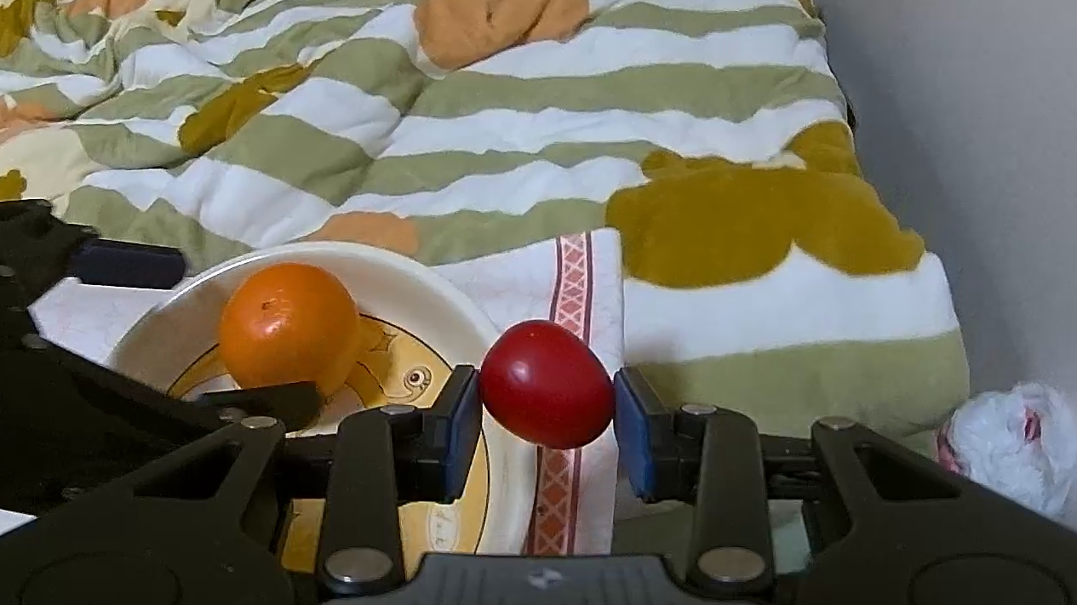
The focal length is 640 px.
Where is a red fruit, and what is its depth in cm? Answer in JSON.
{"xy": [547, 385], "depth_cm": 13.2}
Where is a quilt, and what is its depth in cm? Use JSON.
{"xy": [449, 117], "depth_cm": 68.3}
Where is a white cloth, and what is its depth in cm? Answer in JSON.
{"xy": [577, 295], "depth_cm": 28.3}
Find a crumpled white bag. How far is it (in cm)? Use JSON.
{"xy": [1016, 444], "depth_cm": 42.9}
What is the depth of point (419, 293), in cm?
25.1
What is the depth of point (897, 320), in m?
0.346
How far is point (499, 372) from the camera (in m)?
0.136
